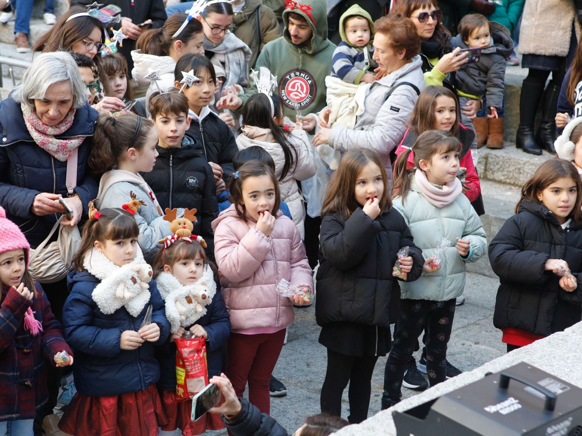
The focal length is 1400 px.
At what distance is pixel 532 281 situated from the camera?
7550mm

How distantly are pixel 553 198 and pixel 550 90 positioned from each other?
636 centimetres

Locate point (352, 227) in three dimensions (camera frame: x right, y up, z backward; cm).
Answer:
(31, -5, -701)

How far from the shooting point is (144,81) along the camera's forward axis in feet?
33.3

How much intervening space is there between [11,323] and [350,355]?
2.22 m

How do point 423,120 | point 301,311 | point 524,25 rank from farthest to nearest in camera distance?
point 524,25 → point 301,311 → point 423,120

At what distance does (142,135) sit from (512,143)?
8277 millimetres

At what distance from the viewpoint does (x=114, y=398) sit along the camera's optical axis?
21.5 ft

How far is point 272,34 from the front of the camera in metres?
13.1

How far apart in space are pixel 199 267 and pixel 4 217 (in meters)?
1.10

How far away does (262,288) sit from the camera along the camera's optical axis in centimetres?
725

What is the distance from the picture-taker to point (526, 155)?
1415 centimetres

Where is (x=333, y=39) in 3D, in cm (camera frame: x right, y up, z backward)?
(44, 183, -1431)

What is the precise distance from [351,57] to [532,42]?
11.0 feet

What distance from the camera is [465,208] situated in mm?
8209

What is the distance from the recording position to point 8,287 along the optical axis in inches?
243

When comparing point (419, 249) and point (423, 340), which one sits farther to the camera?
point (423, 340)

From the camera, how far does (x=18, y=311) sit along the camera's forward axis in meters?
5.89

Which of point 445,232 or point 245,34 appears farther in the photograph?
point 245,34

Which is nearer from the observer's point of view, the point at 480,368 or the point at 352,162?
the point at 480,368

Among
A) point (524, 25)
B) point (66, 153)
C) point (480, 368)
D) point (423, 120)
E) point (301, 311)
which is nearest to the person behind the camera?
point (480, 368)

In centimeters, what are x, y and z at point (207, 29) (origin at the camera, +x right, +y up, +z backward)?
(-65, 146, -1078)

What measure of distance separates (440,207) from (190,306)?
1.92 m
